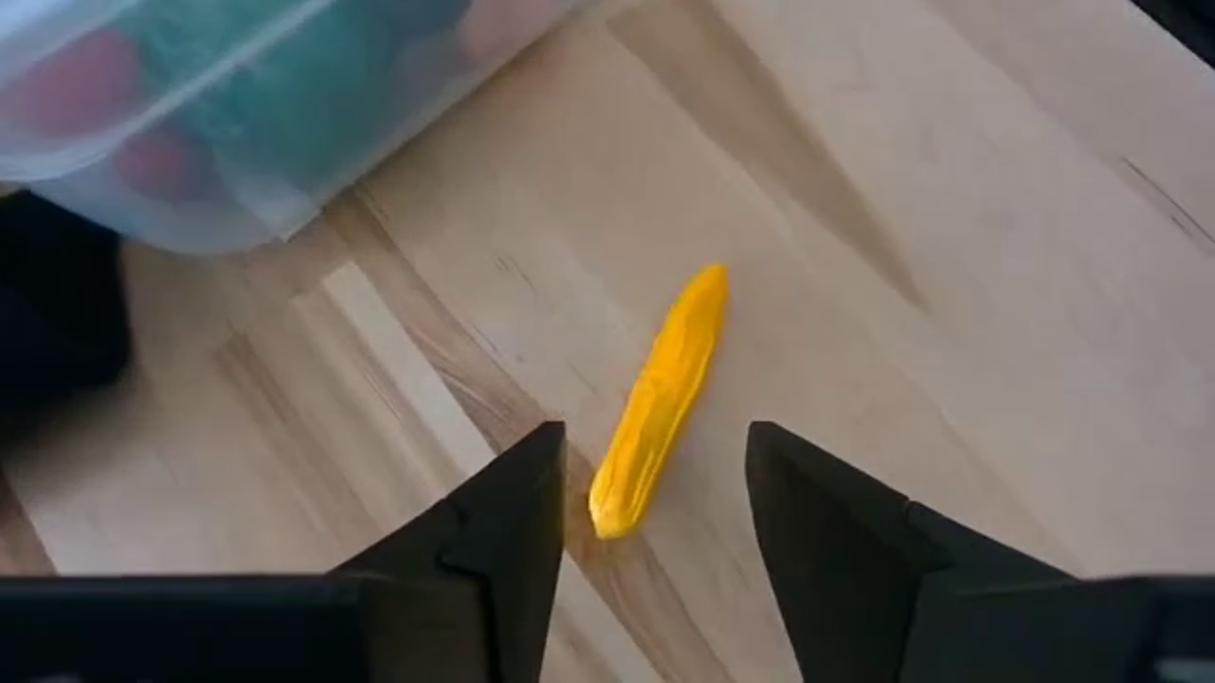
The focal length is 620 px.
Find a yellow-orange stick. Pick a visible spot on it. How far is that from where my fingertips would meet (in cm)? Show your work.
Where the fingertips would meet: at (668, 454), depth ≈ 11.0 cm
Yellow-orange stick: at (669, 386), depth ≈ 13.4 cm
Forward = object depth - fingertip depth = 13.4 - 11.0 = 2.4 cm
Right of the fingertips ≈ 0.2 cm
Down from the fingertips ≈ -1.1 cm
Straight-line distance = √(forward² + right² + down²) = √(2.4² + 0.2² + (-1.1)²) = 2.6 cm
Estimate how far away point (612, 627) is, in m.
0.13
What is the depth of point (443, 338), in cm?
14.8
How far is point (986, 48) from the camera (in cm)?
17.9
